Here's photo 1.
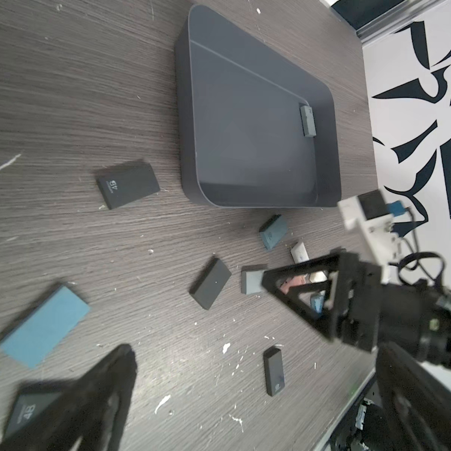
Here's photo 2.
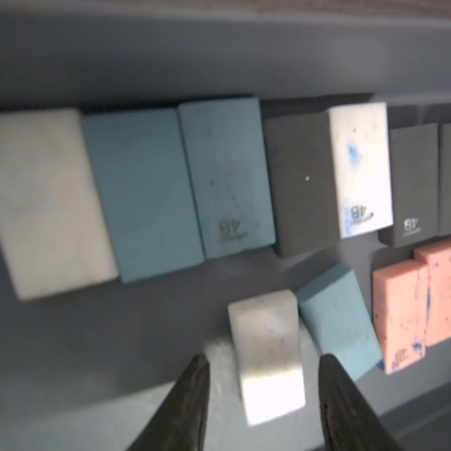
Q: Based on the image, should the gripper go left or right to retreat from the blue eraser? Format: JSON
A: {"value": "left"}
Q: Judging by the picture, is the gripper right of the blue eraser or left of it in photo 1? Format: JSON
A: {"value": "right"}
